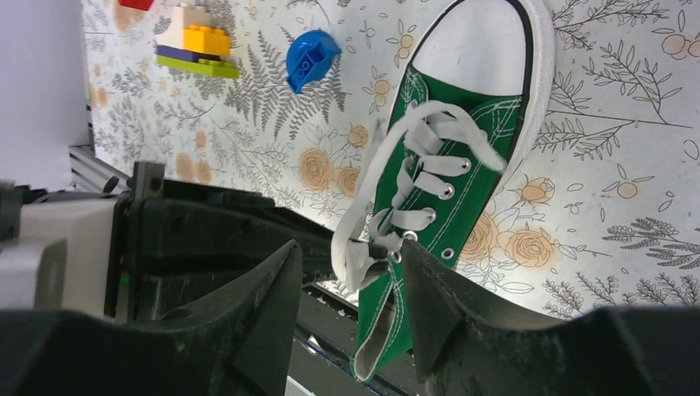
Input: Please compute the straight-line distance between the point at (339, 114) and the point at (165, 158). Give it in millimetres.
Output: 294 millimetres
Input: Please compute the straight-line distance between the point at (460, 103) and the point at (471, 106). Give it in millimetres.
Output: 7 millimetres
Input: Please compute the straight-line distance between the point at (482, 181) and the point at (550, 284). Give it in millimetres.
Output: 91 millimetres
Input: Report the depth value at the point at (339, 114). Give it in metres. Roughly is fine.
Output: 0.30 metres
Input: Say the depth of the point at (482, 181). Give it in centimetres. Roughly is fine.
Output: 21 centimetres
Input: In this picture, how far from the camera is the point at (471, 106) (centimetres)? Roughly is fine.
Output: 20 centimetres
